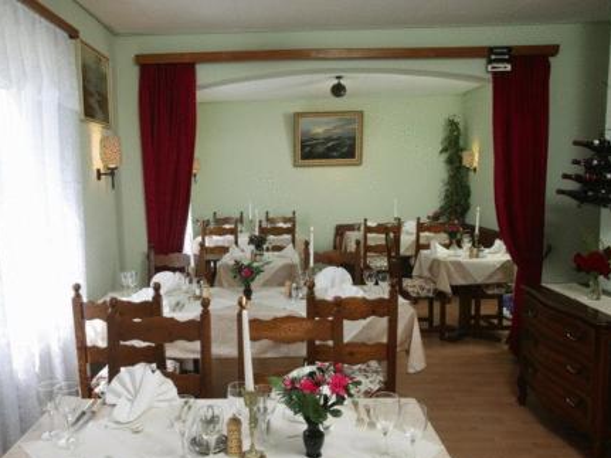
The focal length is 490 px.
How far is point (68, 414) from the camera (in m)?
1.616
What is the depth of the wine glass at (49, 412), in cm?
159.1
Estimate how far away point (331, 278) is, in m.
3.324
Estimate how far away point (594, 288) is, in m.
3.051
